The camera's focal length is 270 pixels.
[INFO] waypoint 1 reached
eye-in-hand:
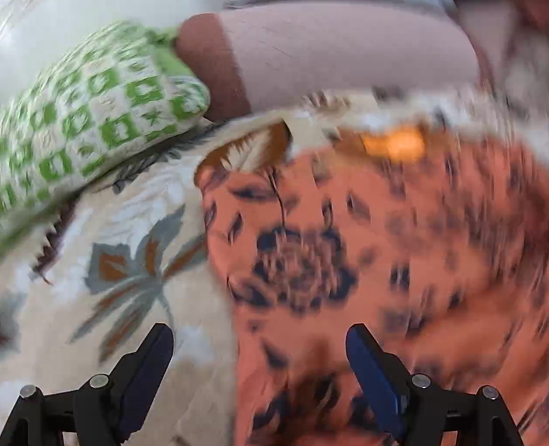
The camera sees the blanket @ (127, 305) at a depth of 17.1 centimeters.
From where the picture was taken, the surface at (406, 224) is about 17.5 centimeters away.
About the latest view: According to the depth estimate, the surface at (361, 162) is 24.7 centimeters from the camera.
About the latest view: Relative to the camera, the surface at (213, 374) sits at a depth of 13.2 centimeters.
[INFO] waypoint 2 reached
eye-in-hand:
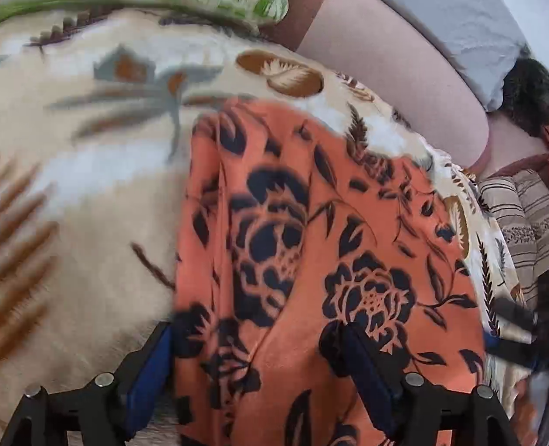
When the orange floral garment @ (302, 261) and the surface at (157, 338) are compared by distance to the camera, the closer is the surface at (157, 338).
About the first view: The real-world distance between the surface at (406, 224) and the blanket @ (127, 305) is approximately 21.2 centimeters.
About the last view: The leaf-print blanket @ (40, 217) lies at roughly 9.9 centimeters from the camera.
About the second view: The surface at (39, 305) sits 8.1 centimeters from the camera.
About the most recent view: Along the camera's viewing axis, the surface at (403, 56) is 45.0 centimeters out.
